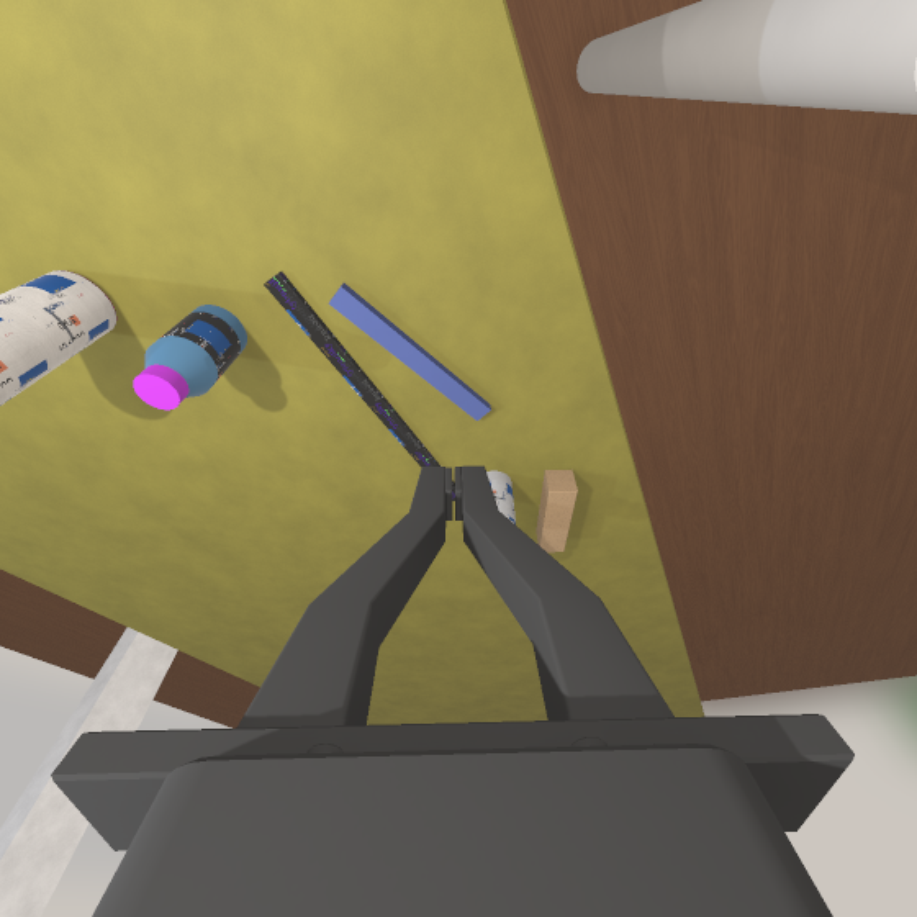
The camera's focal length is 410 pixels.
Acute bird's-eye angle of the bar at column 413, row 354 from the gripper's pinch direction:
44°
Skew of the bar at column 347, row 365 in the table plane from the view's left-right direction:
60°
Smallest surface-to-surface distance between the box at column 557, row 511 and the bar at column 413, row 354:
11.0 cm
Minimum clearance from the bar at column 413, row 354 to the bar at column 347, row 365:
2.0 cm
